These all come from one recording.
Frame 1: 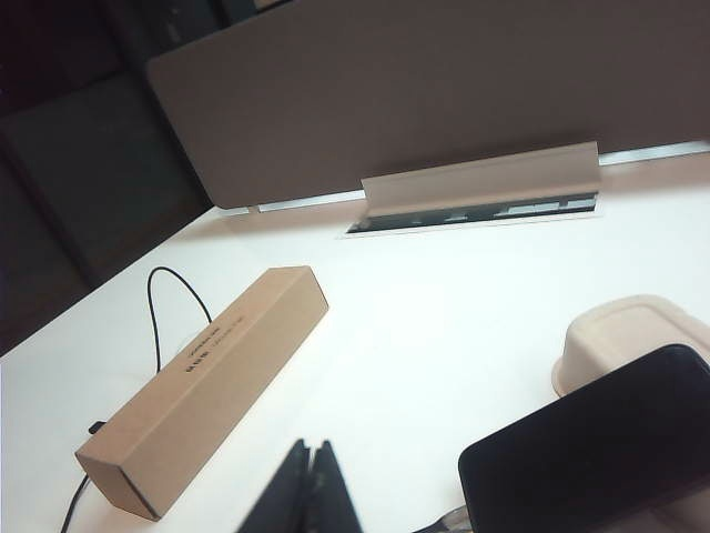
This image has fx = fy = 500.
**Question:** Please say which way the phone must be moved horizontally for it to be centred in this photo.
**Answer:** left

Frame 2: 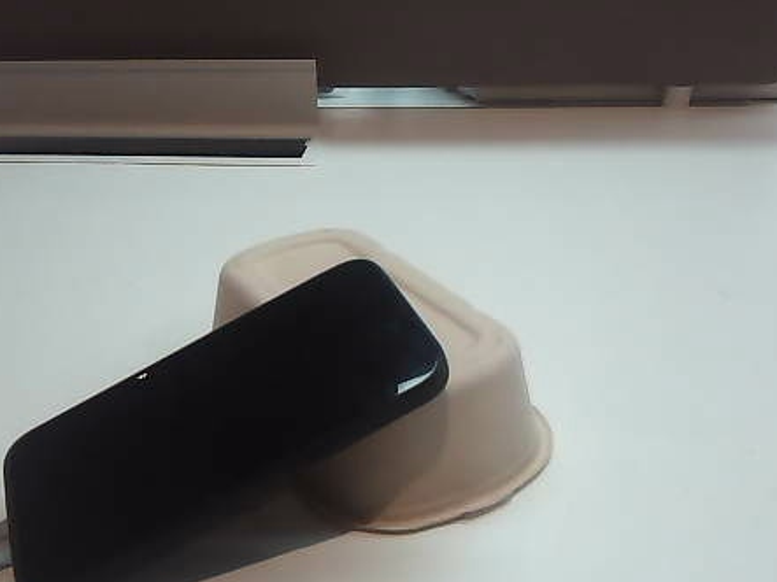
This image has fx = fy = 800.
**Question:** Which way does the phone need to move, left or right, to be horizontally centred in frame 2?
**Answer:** right

